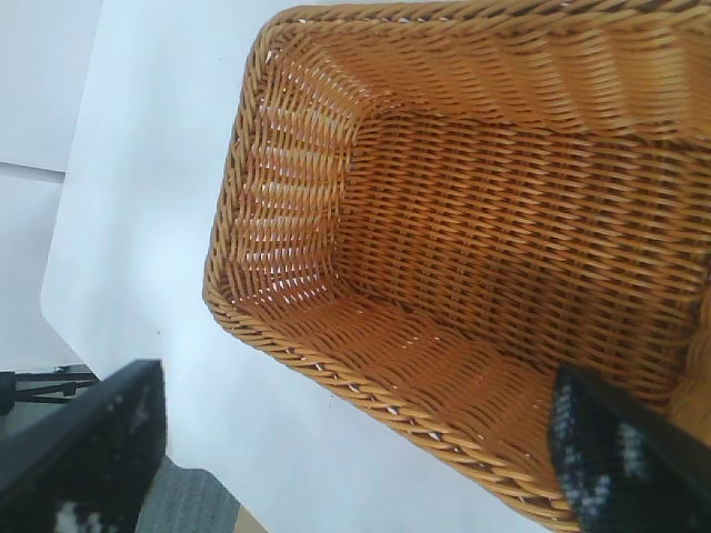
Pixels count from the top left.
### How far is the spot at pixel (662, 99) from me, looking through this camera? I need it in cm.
around 23.3 centimetres

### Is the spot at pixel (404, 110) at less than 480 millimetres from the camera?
yes

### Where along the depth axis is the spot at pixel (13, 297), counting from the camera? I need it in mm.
around 711 millimetres

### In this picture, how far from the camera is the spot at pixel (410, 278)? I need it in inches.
around 13.5 inches

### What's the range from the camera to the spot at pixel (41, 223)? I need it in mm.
around 702 millimetres

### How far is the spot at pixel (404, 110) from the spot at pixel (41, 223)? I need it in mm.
around 545 millimetres

